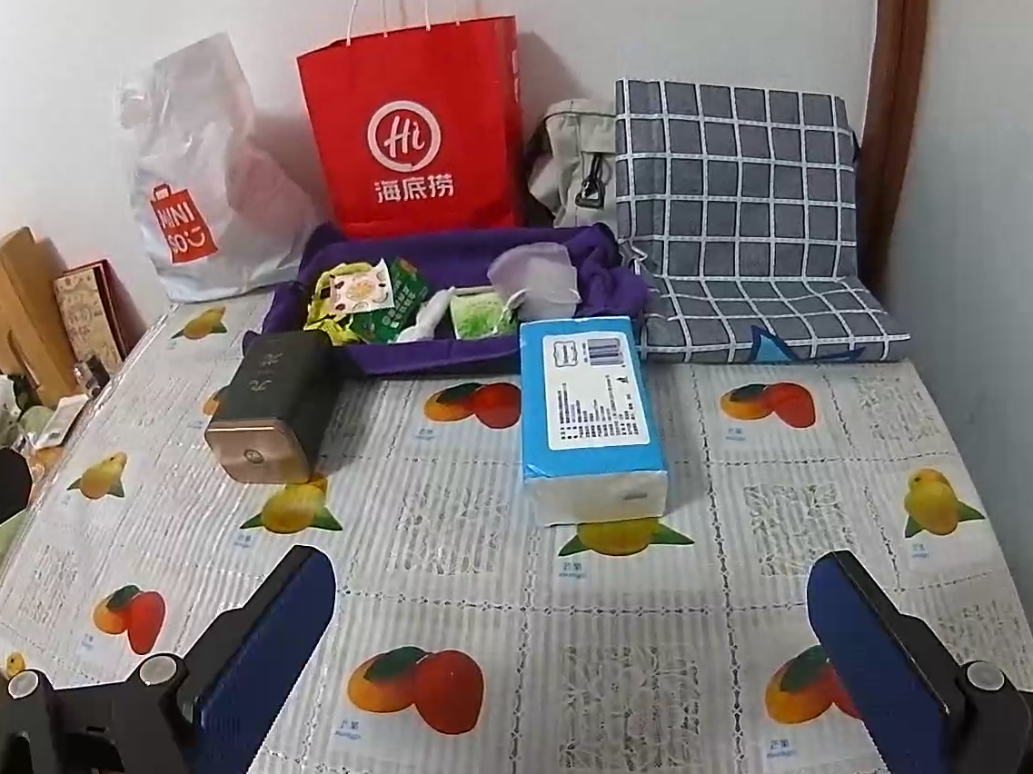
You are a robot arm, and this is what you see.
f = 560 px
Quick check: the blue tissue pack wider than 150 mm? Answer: no
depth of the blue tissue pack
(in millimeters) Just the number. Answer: 340
